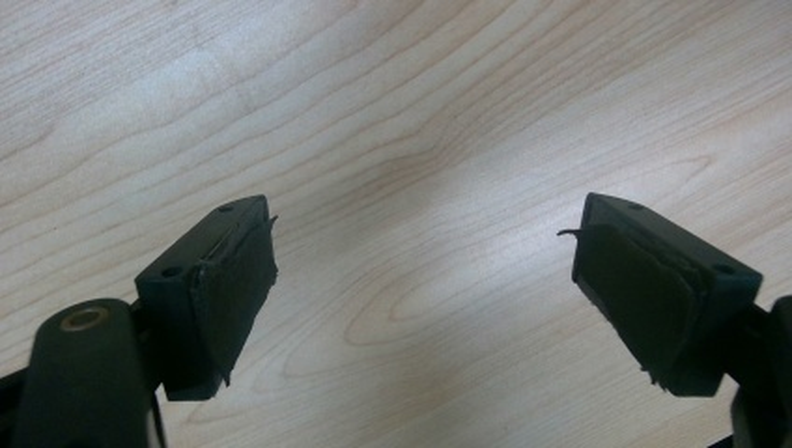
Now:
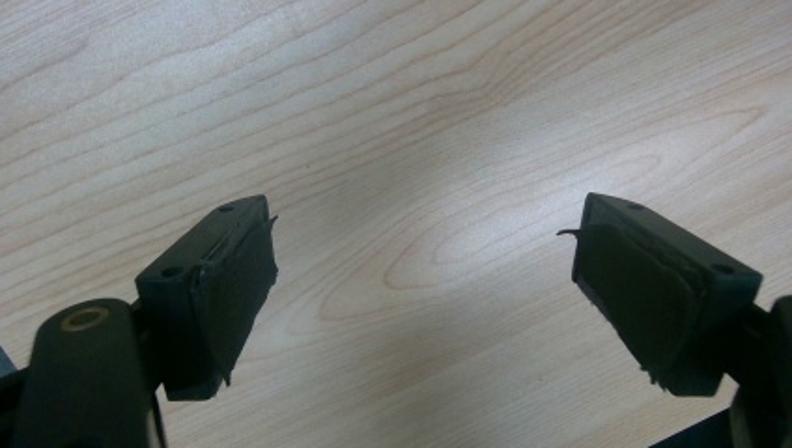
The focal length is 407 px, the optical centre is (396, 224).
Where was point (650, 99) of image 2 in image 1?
[598, 153]
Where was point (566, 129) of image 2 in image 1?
[516, 186]
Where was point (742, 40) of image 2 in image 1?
[685, 92]
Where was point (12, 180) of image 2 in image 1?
out of view
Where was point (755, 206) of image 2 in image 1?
hidden
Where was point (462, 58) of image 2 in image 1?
[408, 124]
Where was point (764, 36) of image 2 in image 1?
[707, 88]
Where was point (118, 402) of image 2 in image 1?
on the gripper
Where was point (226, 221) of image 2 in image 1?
on the gripper
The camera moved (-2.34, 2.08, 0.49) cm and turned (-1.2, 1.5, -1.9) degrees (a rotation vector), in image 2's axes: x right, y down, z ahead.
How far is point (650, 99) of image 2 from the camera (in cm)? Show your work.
In image 1: (598, 153)
Lens distortion: small
Without the rotation = (598, 153) rotated by (1.2, -1.5, 1.9) degrees = (588, 152)
Shift in x = 588 − 650 = -62 px
Pixels from centre = 588 − 396 = 192 px
Depth = (focal length × move right − pixels from centre × move ahead) ÷ shift = (407 × (-2.34) − 192 × 0.49) ÷ (-62) = (-952.38 − 94.08) ÷ (-62) = -1046.46 ÷ (-62) = 16.9 cm
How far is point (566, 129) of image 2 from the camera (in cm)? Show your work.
In image 1: (516, 186)
Lens distortion: small
Without the rotation = (516, 186) rotated by (1.2, -1.5, 1.9) degrees = (506, 182)
Shift in x = 506 − 566 = -60 px
Pixels from centre = 506 − 396 = 110 px
Depth = (focal length × move right − pixels from centre × move ahead) ÷ shift = (407 × (-2.34) − 110 × 0.49) ÷ (-60) = (-952.38 − 53.9) ÷ (-60) = -1006.28 ÷ (-60) = 16.8 cm
